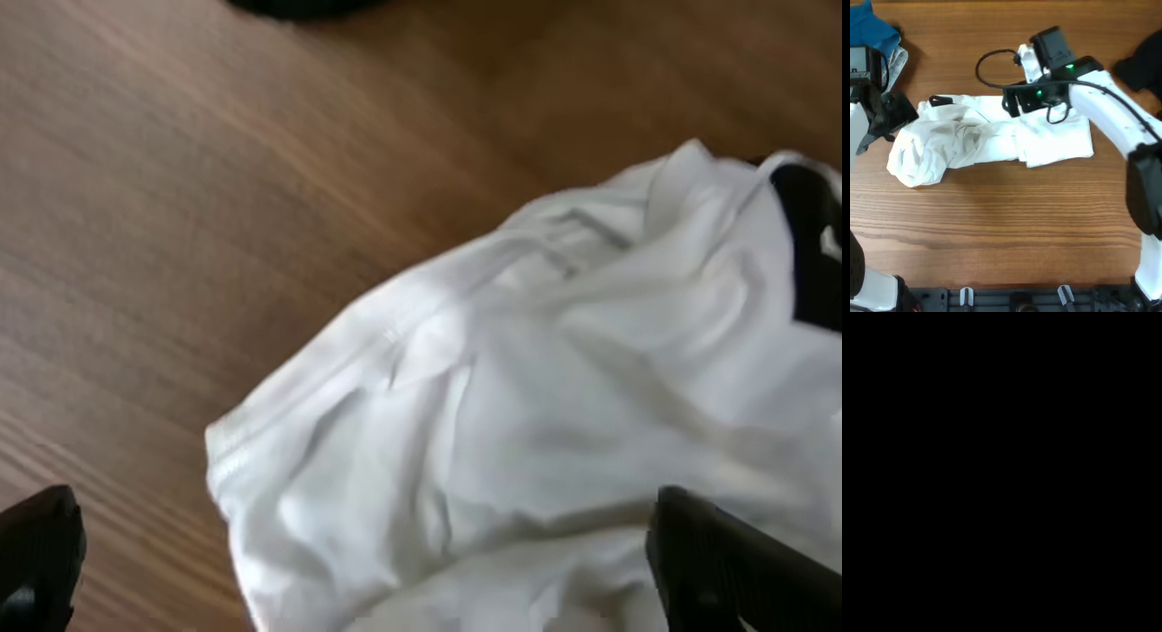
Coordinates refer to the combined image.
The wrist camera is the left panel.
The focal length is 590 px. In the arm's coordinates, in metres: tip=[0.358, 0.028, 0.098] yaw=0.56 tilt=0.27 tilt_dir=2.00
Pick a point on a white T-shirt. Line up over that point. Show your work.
White T-shirt: at (568, 398)
Spot straight below the gripper: (356, 352)
Offset right in the image: about 0.071 m
Offset up in the image: about -0.014 m
Image right, in the arm's axes = (cos(yaw), sin(yaw)) = (cos(0.56), sin(0.56)) = (0.847, 0.531)
Image up, in the arm's axes = (-sin(yaw), cos(yaw)) = (-0.531, 0.847)
Move = offset right * image right + offset up * image up = 0.071 * (0.847, 0.531) + (-0.014) * (-0.531, 0.847) = (0.068, 0.026) m
Goal = tip + move = (0.358, 0.028) + (0.068, 0.026) = (0.426, 0.054) m
Distance to move = sqrt(0.068^2 + 0.026^2) = 0.073 m
Already lined up (within 0.02 m)? 0.073 >= 0.02, so no
